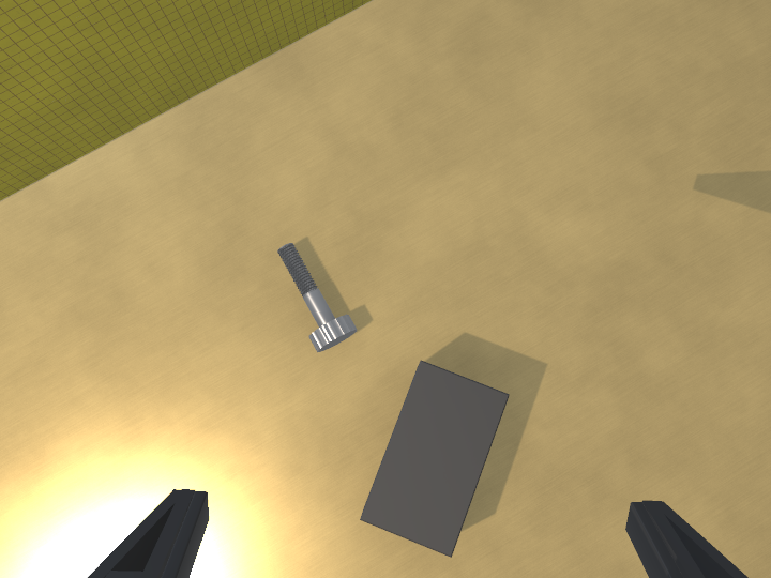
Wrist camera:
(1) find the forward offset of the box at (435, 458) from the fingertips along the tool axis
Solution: It's 22.5 cm.
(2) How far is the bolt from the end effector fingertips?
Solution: 31.7 cm in a straight line.
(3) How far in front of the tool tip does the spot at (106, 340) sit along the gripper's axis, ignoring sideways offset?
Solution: Roughly 31.2 cm ahead of the tips.
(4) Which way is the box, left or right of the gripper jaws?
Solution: Hmm, right.
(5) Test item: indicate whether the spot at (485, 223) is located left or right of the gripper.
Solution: Looks like right.
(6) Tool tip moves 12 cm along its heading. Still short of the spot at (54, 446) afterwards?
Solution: yes
